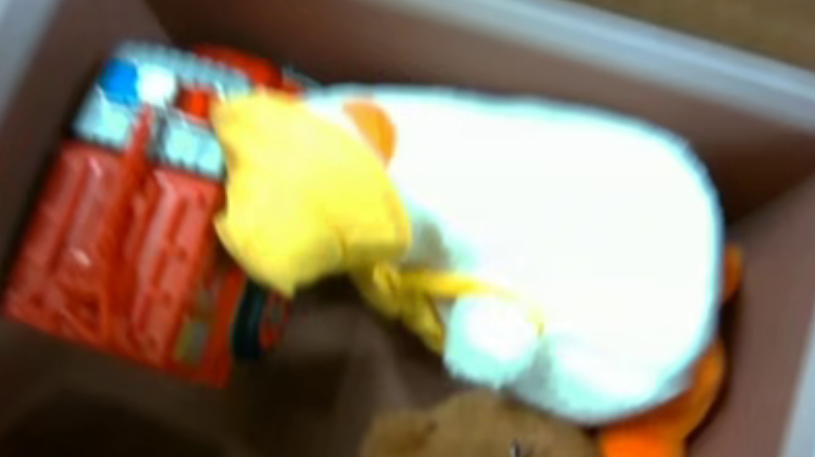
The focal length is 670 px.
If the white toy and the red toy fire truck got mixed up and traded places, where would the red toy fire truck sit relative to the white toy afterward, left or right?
right

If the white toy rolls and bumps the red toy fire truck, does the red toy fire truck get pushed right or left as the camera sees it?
left

